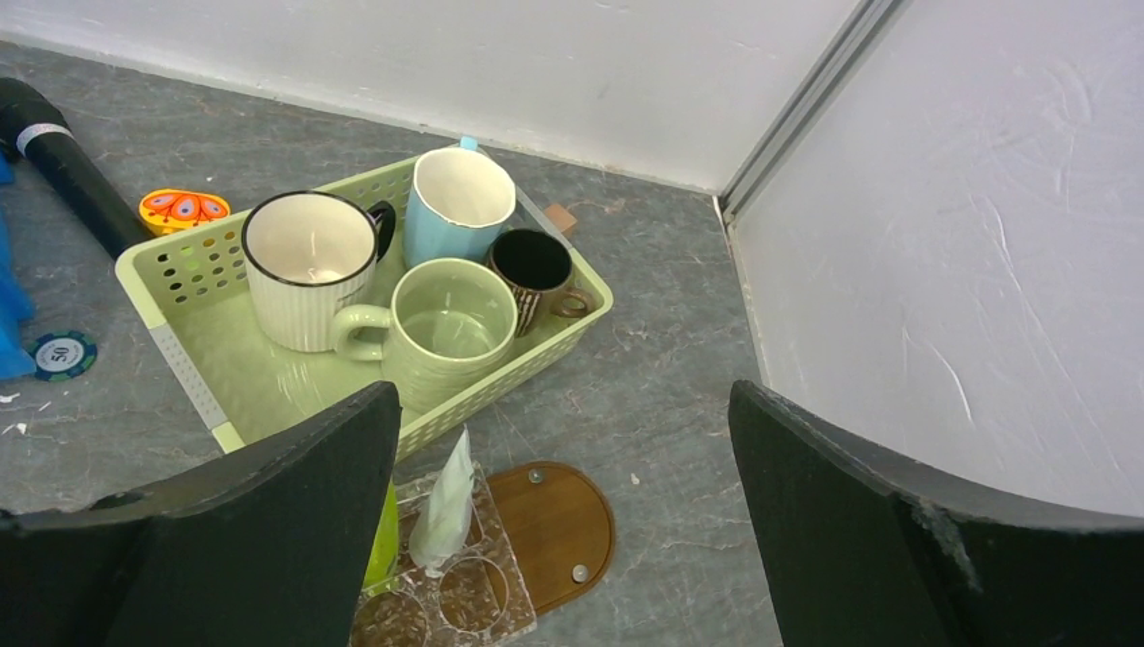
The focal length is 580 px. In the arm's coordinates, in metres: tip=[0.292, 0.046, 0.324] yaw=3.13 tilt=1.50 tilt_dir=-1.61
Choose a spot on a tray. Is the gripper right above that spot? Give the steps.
Tray: pixel (255, 384)
Going straight down, the gripper lands at: (456, 567)
Error right in the picture ~ -0.152 m
Error up in the picture ~ 0.141 m
Picture right, in the arm's axes = (cos(yaw), sin(yaw)) = (cos(3.13), sin(3.13)) = (-1.000, 0.012)
Picture up, in the arm's axes = (-sin(yaw), cos(yaw)) = (-0.012, -1.000)
Move = error right * picture right + error up * picture up = -0.152 * (-1.000, 0.012) + 0.141 * (-0.012, -1.000) = (0.150, -0.143) m
New position = tip + move = (0.292, 0.046) + (0.150, -0.143) = (0.442, -0.097) m
Length of the move = sqrt(0.150**2 + (-0.143)**2) = 0.207 m
Lined up (within 0.02 m)? 0.207 >= 0.02, so no
